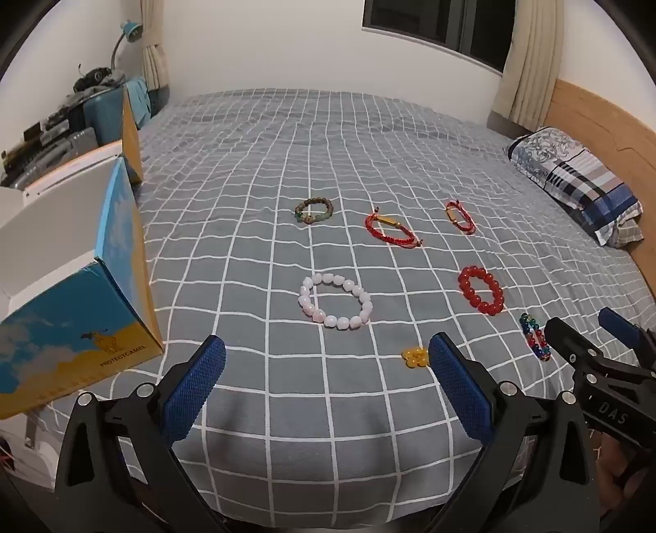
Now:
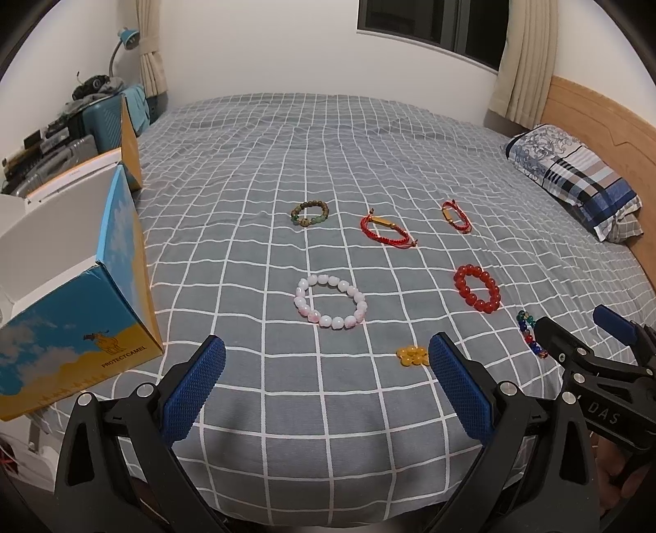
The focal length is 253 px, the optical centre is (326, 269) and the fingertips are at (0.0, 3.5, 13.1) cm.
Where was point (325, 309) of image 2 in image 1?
[330, 308]
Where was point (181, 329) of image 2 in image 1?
[182, 328]
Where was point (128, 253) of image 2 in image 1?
[127, 248]
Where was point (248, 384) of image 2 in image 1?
[251, 385]
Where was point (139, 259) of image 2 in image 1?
[138, 254]
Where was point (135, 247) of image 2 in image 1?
[134, 242]
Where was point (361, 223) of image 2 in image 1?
[366, 221]
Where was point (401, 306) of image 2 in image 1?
[406, 307]
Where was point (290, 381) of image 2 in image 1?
[294, 382]
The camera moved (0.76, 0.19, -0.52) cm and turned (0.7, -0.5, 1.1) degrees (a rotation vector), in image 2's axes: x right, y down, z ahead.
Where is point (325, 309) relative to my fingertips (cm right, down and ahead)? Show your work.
Match in image 1: (330, 308)
Lens distortion: small
Corrected for the turn = (330, 308) rotated by (-0.7, 0.5, -1.1) degrees = (333, 311)
Disparity in x = 333 − 325 = 8 px, too small to triangulate
Estimated depth ≈ 25.3 cm
Right of the camera = (x − centre x) × depth ÷ focal length = (325 − 326) × 25.3 ÷ 253 = -0.1 cm
Down from the camera = (y − centre y) × depth ÷ focal length = (309 − 269) × 25.3 ÷ 253 = 4.0 cm
Offset = (right, down, depth) − fingertips = (-0.1, 4.0, 25.3) − (0.0, 3.5, 13.1) = (-0.1, 0.5, 12.2) cm
Between the fingers? no
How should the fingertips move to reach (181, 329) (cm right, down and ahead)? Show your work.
Match in image 1: (182, 328)
Lens distortion: too large to triangulate
Estimated depth ≈ 20.7 cm
Right of the camera ≈ -13.8 cm
Down from the camera ≈ 5.7 cm
Offset = (right, down, depth) − fingertips = (-13.8, 5.7, 20.7) − (0.0, 3.5, 13.1) = (-13.8, 2.2, 7.6) cm
Between the fingers? no
